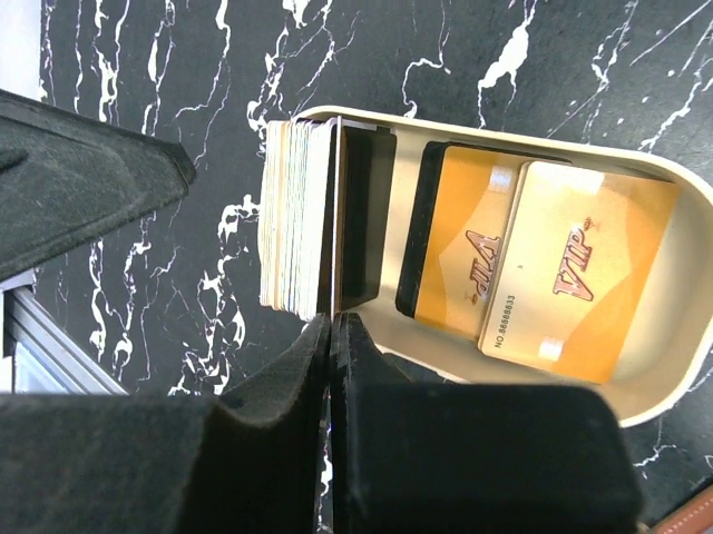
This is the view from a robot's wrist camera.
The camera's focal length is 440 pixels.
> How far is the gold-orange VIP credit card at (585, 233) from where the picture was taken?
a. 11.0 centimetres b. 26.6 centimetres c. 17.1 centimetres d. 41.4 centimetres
c.
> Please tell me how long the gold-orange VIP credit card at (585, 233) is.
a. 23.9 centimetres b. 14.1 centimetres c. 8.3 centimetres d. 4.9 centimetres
c.
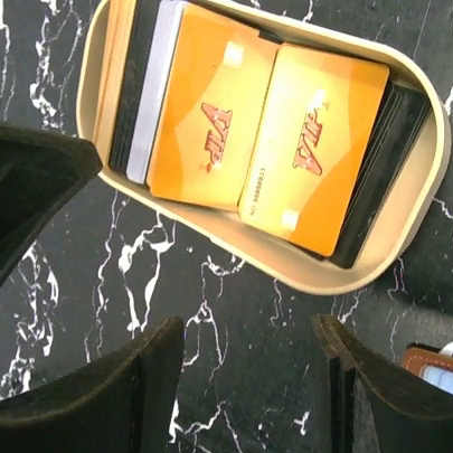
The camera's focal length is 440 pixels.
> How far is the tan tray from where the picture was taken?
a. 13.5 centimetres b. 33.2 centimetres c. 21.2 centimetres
c.
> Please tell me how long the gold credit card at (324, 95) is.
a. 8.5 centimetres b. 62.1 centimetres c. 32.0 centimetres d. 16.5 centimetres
a.
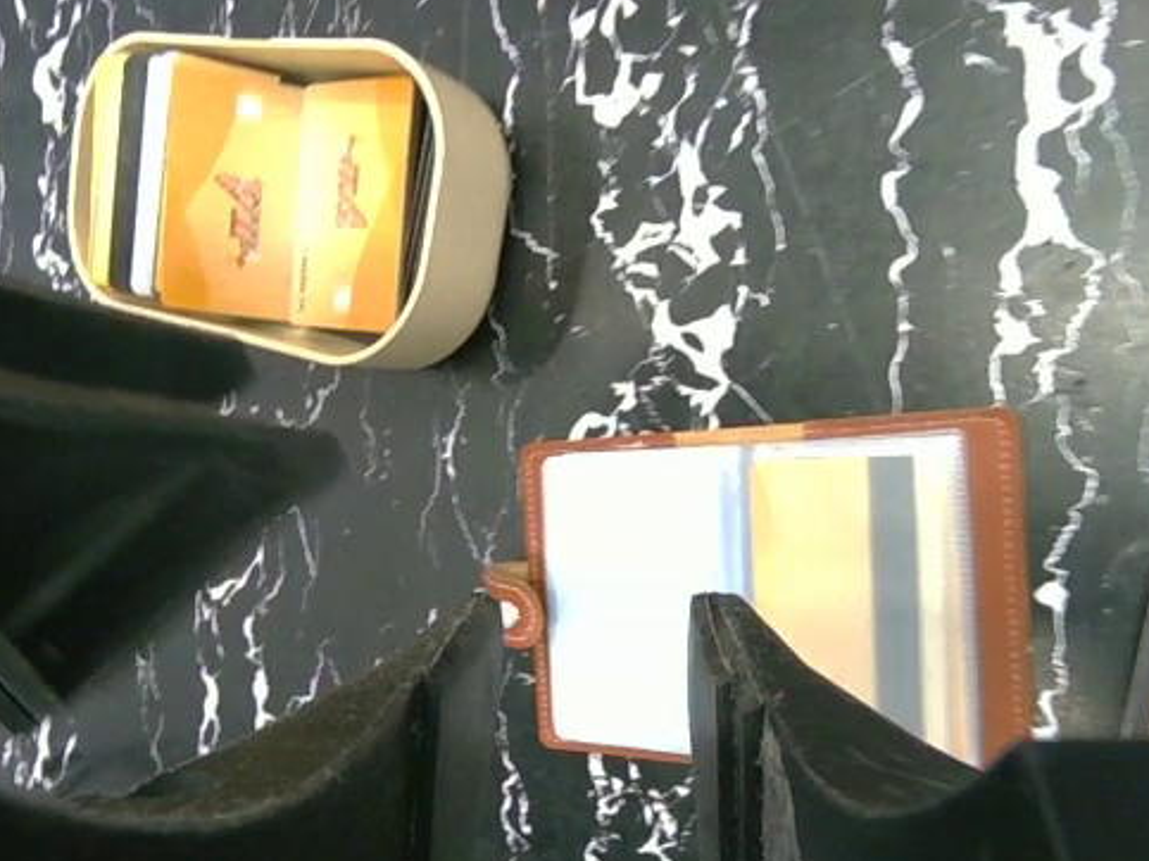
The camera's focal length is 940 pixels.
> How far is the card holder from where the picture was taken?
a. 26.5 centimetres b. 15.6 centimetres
a.
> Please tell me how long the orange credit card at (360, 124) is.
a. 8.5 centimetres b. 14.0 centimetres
a.
